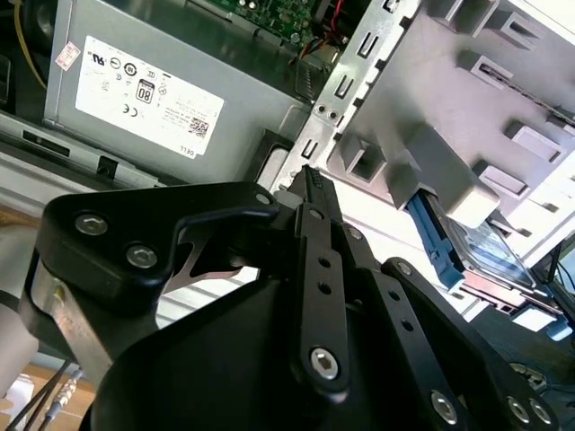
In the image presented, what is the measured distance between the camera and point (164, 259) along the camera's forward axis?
78 millimetres

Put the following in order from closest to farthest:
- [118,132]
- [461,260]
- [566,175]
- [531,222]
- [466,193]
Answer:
[118,132] → [466,193] → [461,260] → [566,175] → [531,222]

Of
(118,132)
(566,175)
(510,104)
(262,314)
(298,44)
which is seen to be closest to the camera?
(262,314)

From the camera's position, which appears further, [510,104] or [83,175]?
[510,104]

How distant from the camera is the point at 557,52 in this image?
0.310 meters

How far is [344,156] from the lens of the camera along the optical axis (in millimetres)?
362

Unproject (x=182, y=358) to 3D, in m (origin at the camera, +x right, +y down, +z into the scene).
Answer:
(-0.018, 0.026, 0.063)

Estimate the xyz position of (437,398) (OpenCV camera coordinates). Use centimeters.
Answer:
(2.9, 3.6, 6.8)

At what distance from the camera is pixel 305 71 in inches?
10.54

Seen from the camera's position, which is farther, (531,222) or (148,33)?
(531,222)

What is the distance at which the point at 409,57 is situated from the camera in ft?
1.052

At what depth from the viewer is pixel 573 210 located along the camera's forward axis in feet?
1.324

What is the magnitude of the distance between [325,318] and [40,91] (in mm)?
294

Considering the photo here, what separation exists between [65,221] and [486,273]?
0.910ft

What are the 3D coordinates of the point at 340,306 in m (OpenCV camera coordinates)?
(0.013, 0.022, 0.083)

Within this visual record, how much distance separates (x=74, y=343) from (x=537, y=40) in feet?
1.288

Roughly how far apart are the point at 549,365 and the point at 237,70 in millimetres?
2272

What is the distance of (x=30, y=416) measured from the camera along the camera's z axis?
0.438 meters

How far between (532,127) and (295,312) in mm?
375

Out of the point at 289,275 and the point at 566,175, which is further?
the point at 566,175

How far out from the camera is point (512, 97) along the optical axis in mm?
332

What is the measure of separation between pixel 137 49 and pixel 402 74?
239 mm

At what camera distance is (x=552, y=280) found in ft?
3.572
